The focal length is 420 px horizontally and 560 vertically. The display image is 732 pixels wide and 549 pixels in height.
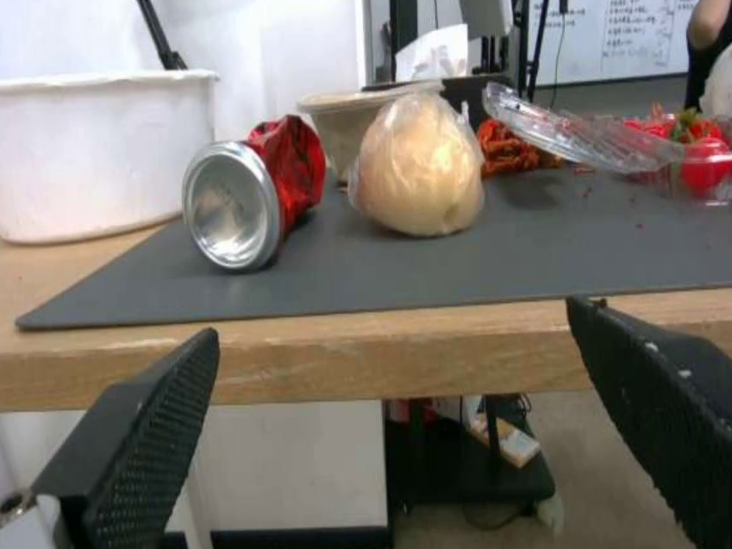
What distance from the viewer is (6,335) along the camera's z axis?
193mm

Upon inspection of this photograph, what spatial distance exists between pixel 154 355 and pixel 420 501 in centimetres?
102.2

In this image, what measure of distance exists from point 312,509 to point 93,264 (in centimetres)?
88.1

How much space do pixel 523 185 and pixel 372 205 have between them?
0.174m

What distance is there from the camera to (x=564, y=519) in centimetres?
108.7

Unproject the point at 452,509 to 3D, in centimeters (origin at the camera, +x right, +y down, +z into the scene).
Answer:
(23.3, 47.8, 113.0)

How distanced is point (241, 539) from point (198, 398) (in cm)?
110.1

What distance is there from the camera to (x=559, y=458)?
126.6 centimetres

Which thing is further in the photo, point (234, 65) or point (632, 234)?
point (234, 65)

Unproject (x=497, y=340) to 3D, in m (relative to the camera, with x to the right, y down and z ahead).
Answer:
(0.050, 0.019, 0.161)

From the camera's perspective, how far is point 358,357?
16.5cm

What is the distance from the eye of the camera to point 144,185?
342mm

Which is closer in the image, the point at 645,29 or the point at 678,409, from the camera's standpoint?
the point at 678,409

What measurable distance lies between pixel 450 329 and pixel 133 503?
118 mm

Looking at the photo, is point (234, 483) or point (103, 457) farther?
point (234, 483)

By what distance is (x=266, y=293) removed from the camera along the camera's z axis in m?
0.206

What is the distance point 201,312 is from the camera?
19.1 cm

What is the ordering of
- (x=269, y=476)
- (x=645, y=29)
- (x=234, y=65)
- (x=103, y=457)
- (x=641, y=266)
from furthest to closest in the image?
(x=645, y=29) → (x=269, y=476) → (x=234, y=65) → (x=641, y=266) → (x=103, y=457)

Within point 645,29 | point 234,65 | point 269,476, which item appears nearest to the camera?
point 234,65

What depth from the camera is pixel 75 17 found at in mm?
770

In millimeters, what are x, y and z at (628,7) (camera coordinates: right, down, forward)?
(1462, -1119, 2405)

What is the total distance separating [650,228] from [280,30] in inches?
25.89

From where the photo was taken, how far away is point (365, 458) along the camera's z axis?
100.6 cm
